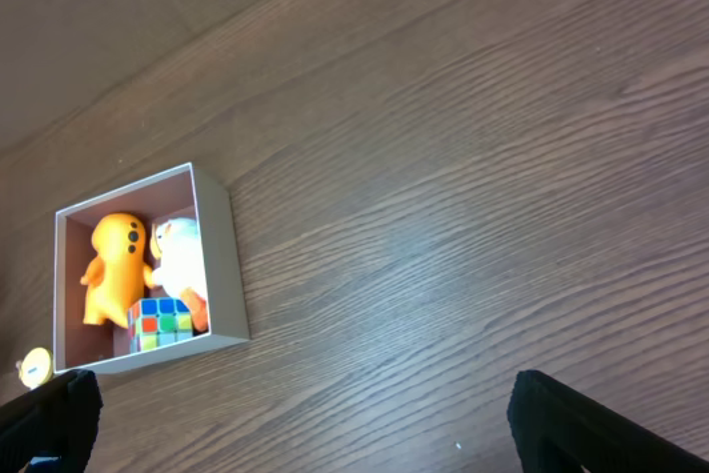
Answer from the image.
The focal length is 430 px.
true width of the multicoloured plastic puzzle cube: 2.0 inches.
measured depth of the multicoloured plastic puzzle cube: 18.5 inches.
